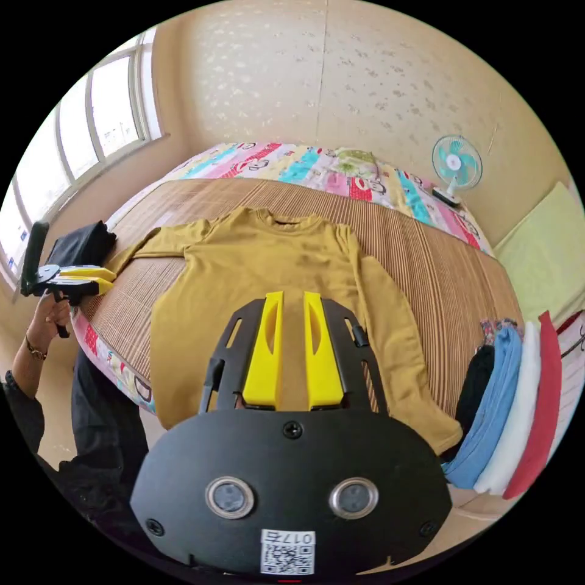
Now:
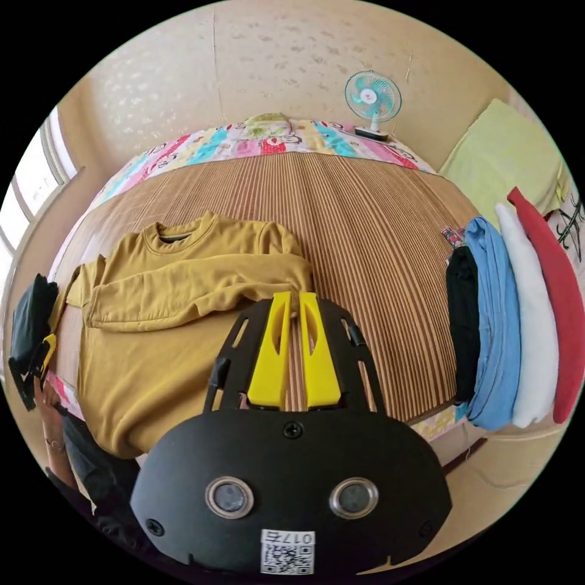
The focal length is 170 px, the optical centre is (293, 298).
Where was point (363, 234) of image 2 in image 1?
[420, 306]
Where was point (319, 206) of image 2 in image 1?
[393, 271]
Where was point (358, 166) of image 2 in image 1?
[430, 236]
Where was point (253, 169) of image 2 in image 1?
[342, 211]
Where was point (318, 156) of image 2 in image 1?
[398, 216]
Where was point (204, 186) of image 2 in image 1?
[297, 212]
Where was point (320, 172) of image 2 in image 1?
[398, 235]
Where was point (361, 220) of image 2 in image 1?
[422, 293]
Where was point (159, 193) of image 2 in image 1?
[252, 200]
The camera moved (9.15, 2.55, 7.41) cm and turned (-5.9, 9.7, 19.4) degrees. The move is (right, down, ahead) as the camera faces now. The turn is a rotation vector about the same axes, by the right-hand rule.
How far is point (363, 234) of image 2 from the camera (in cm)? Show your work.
Same point in image 1: (420, 306)
Lens distortion: too large to triangulate
Depth ≈ 32.5 cm
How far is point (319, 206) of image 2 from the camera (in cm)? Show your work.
Same point in image 1: (393, 271)
Lens distortion: too large to triangulate
Depth ≈ 36.5 cm
